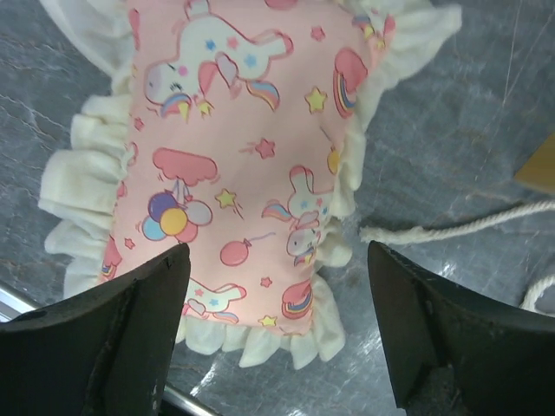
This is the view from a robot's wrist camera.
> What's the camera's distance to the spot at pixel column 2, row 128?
212 mm or so.
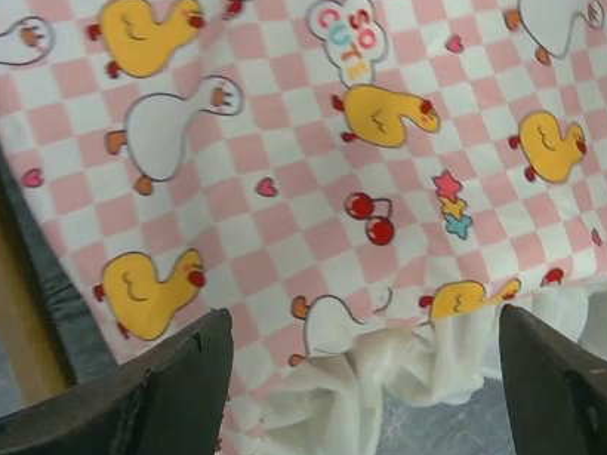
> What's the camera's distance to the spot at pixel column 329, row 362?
280 mm or so.
